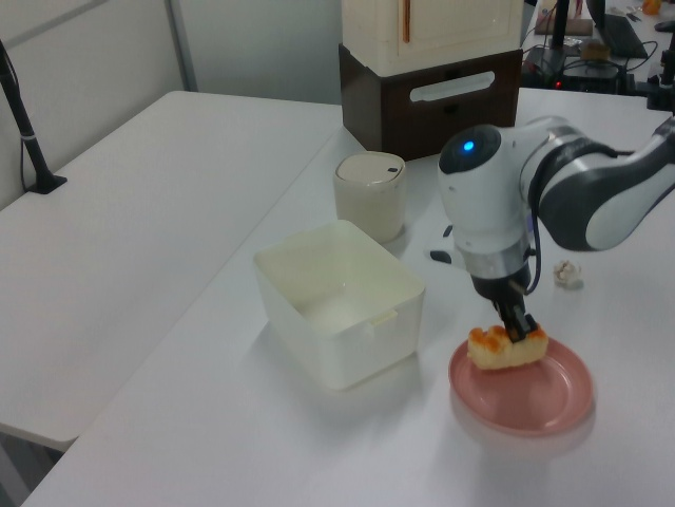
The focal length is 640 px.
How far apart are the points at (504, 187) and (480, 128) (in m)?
0.070
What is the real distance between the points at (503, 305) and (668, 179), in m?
0.277
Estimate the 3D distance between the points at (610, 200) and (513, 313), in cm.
24.3
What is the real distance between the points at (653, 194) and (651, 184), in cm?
1.4
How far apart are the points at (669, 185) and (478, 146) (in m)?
0.195
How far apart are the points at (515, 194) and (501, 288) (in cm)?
14.5
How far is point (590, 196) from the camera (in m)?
0.634
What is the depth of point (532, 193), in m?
0.702
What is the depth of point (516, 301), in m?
0.825
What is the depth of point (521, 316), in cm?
83.6
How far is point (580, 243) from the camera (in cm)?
65.9
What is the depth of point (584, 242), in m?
0.656
